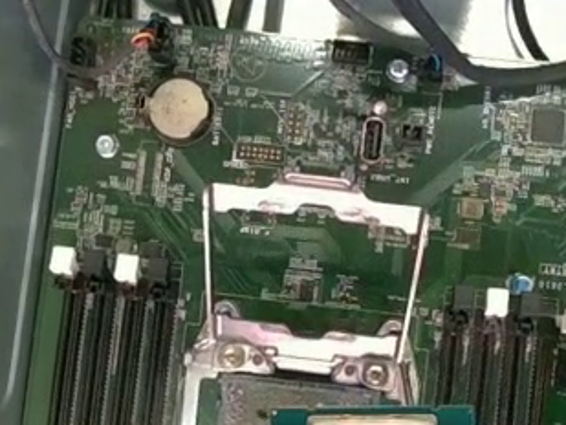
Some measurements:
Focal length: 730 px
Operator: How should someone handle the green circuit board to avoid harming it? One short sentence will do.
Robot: Turn off the power, ground yourself against static, and hold the board only by its edges.
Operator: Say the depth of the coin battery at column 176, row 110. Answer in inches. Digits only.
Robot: 9.5
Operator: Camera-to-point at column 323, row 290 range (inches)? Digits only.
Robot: 9.4
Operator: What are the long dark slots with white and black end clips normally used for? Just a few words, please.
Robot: Holding memory (RAM) modules
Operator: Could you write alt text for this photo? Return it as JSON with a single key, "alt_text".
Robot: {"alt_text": "Close-up of a green computer motherboard with an open metal processor socket frame, a round silver battery, memory slots on both sides and dark cables along the top."}
